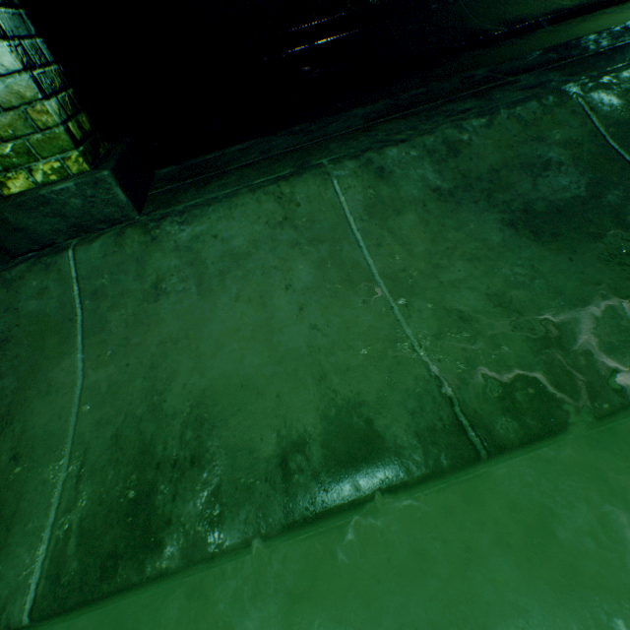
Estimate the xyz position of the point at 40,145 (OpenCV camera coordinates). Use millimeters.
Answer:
(-1160, -719, 1333)

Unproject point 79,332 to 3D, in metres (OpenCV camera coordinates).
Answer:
(-0.99, 0.07, 1.33)

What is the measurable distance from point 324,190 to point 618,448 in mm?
1379

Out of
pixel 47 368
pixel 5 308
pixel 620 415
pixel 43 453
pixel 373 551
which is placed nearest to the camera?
pixel 373 551

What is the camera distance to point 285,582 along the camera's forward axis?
2.76 feet

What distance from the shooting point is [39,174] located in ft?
4.59

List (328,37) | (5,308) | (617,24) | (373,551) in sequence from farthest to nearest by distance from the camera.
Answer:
(328,37) > (617,24) > (5,308) > (373,551)

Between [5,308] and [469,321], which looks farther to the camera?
[5,308]

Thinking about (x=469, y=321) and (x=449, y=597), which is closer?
(x=449, y=597)

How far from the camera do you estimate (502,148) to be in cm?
147

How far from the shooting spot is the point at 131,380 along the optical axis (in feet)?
3.95

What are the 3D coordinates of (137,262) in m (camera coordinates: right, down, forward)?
(-0.80, -0.24, 1.41)

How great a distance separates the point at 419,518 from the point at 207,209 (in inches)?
56.9

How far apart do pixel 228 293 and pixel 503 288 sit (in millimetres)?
1076

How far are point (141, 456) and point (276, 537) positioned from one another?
0.51 meters

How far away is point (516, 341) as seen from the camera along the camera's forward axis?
104 cm

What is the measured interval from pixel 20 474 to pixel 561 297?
6.42 ft

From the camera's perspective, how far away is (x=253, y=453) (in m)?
0.96

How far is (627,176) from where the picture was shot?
53.7 inches

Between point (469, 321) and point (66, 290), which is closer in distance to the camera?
point (469, 321)

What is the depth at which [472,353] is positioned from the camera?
1.04 metres

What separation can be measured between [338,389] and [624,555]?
0.79m

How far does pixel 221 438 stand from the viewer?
39.8 inches
